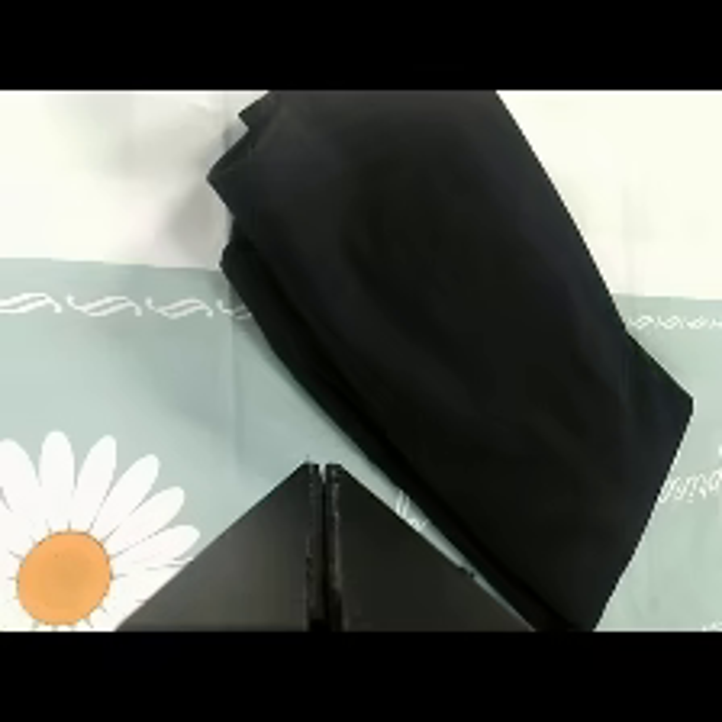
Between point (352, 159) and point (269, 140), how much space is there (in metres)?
0.046

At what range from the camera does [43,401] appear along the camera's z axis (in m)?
0.317

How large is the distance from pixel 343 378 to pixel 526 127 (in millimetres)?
223

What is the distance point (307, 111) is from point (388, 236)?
7.4 cm

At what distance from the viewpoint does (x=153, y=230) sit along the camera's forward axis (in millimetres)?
349

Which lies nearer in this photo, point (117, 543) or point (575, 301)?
point (117, 543)

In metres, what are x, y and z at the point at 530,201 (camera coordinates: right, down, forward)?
(0.114, -0.102, 0.456)

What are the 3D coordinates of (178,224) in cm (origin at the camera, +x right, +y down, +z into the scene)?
(-7.2, -6.9, 35.6)

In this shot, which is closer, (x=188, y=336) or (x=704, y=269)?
(x=188, y=336)

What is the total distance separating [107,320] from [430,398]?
0.558ft

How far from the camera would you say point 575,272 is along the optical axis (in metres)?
0.472

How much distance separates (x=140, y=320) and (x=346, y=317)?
10.1 centimetres

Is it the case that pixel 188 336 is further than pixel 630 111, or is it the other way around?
pixel 630 111

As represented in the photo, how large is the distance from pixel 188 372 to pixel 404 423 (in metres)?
0.118

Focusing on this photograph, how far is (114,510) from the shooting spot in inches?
12.96

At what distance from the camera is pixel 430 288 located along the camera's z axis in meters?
0.413

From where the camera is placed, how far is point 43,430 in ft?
1.036

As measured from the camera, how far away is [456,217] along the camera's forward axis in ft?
1.392

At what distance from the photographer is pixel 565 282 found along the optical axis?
1.522 feet

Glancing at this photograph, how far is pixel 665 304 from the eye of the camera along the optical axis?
0.562 m

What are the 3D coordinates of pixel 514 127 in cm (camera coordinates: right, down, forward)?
(10.6, -14.8, 46.3)
